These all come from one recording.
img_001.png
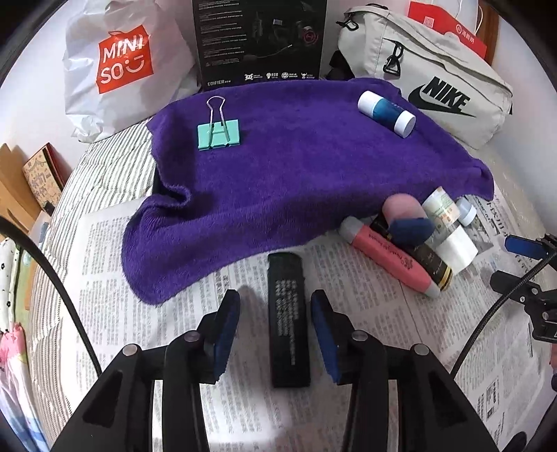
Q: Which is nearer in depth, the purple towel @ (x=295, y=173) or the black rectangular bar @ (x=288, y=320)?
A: The black rectangular bar
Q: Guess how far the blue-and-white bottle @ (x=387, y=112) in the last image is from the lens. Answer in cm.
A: About 20 cm
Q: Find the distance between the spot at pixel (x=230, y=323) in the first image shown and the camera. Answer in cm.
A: About 10 cm
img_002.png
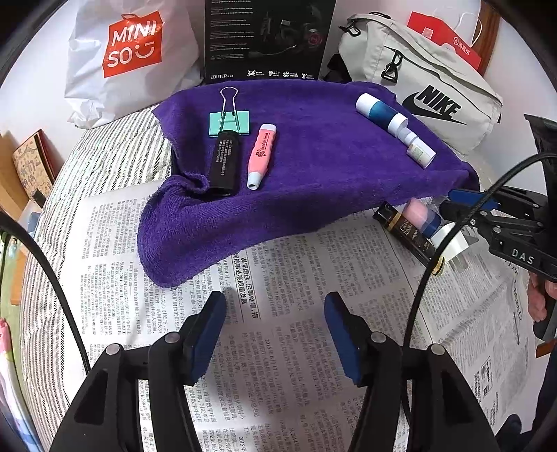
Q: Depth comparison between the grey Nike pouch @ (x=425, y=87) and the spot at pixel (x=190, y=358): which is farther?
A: The grey Nike pouch @ (x=425, y=87)
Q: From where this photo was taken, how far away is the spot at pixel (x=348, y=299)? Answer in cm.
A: About 13 cm
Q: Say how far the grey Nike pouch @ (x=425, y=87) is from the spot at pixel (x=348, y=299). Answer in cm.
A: About 39 cm
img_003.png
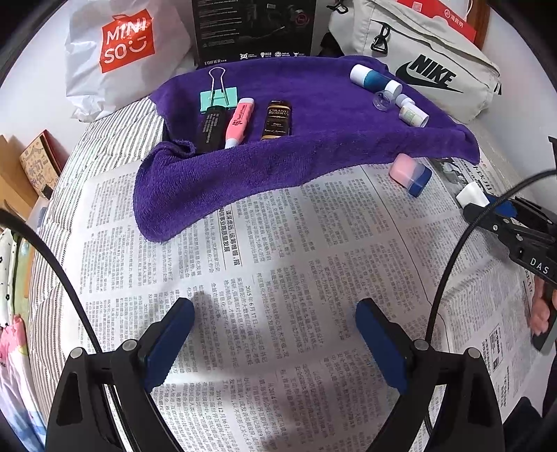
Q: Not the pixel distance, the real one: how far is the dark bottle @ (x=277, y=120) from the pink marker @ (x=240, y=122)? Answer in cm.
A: About 3 cm
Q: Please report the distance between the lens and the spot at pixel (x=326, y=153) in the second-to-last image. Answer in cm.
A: About 19 cm
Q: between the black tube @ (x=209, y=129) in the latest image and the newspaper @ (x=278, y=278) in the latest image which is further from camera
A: The black tube
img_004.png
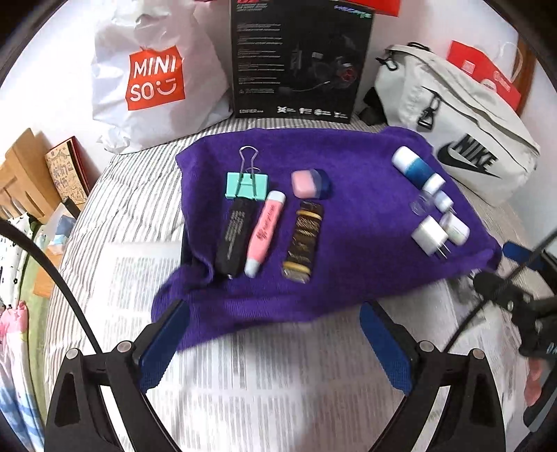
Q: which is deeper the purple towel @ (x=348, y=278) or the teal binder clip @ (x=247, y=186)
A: The teal binder clip
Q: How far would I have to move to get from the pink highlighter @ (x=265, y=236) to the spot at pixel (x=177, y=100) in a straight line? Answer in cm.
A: About 22 cm
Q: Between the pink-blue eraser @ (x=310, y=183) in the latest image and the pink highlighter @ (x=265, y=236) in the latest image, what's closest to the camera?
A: The pink highlighter
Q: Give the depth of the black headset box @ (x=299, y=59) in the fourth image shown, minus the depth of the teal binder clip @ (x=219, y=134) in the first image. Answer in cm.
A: 5 cm
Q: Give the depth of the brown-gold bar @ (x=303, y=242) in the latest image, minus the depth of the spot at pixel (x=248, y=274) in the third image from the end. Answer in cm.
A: 5 cm
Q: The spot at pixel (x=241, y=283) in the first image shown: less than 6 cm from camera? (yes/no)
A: No
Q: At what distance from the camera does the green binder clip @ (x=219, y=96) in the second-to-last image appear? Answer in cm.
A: About 19 cm
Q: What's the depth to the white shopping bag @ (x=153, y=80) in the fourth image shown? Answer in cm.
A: About 17 cm
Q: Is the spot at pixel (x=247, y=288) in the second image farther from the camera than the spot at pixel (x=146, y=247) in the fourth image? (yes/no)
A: No
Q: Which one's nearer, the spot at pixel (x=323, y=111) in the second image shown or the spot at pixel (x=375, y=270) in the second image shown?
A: The spot at pixel (x=375, y=270) in the second image shown
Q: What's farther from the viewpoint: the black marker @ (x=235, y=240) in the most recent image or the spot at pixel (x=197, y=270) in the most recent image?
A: The black marker @ (x=235, y=240) in the most recent image
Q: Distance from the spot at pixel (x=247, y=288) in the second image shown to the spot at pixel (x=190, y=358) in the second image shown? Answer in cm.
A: About 7 cm
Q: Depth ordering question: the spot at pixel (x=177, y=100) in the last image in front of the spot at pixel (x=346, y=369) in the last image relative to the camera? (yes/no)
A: No
